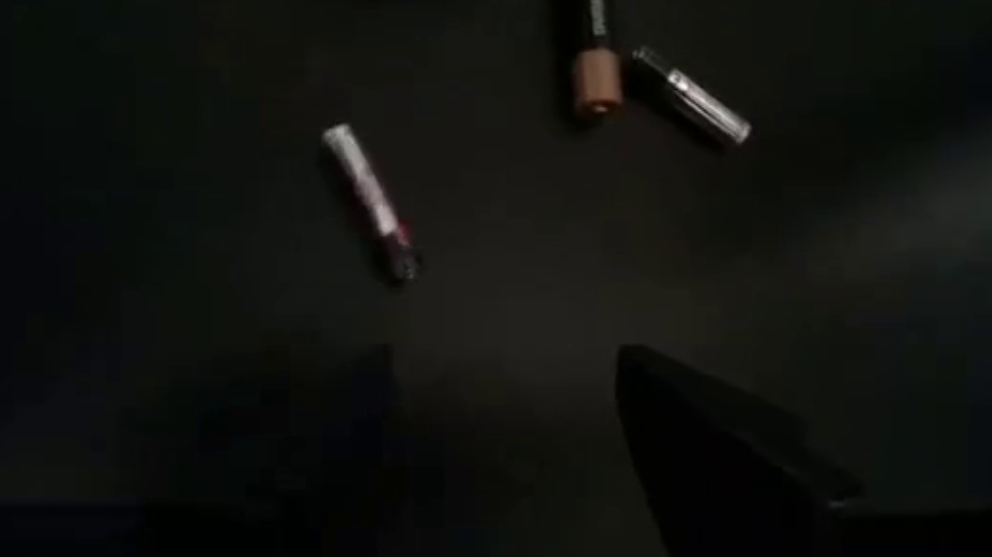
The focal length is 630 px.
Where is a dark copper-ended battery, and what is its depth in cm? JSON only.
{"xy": [587, 27], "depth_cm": 18.7}
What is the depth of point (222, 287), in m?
0.161
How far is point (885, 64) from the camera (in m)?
0.227
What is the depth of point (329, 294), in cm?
16.7
